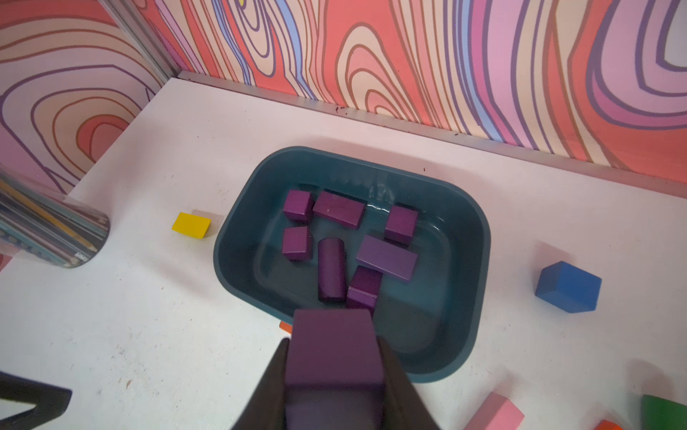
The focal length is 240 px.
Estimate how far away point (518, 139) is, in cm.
32.6
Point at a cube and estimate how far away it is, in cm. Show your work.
Position in the image: (297, 204)
Opposite edges: (284, 203), (312, 209)
Span in pixels = sqrt((312 - 284)^2 + (209 - 203)^2) = 29 px
Real span ≈ 3.5 cm
Distance = focal length * real span / span in pixels = 240 * 3.5 / 29 = 29.0 cm
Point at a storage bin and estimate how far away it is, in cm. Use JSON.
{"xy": [480, 261], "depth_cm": 20.2}
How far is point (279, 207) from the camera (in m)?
0.327
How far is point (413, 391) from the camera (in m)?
0.067
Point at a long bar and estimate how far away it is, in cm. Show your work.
Position in the image: (386, 256)
Opposite edges: (359, 248), (413, 268)
Span in pixels = sqrt((413 - 359)^2 + (268 - 248)^2) = 58 px
Real span ≈ 6.0 cm
Distance = focal length * real span / span in pixels = 240 * 6.0 / 58 = 24.8 cm
